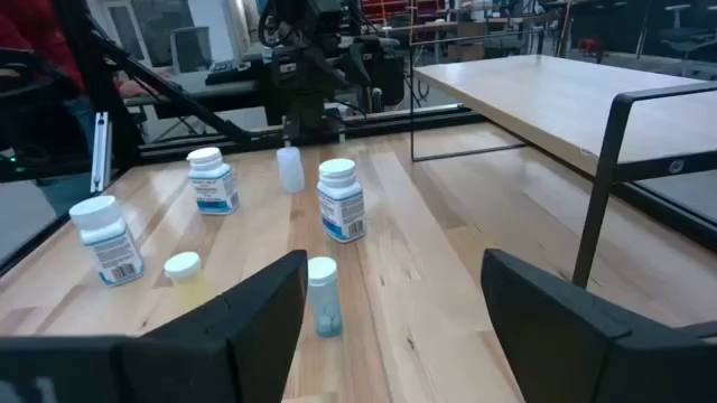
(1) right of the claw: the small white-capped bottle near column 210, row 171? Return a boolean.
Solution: false
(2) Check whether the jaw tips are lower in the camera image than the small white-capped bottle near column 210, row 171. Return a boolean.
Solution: True.
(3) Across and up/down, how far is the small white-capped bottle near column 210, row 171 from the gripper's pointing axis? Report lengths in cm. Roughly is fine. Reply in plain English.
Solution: It's 21 centimeters to the left and 7 centimeters down in the gripper's frame.
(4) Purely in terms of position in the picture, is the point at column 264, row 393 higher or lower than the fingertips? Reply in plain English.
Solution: The point at column 264, row 393 is lower in the picture.
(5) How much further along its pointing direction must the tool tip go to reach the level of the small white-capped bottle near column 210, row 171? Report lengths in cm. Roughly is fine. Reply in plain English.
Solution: Estimated 36 centimeters.
